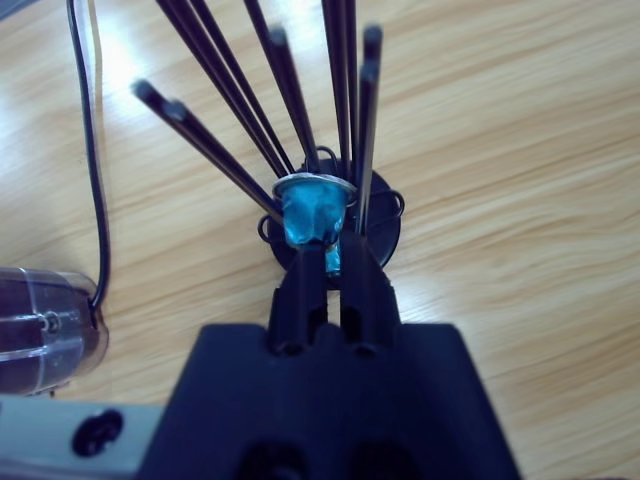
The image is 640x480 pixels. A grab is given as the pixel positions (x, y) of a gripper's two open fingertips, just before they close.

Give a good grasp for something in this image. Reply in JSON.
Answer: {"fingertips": [[231, 206], [245, 118]]}

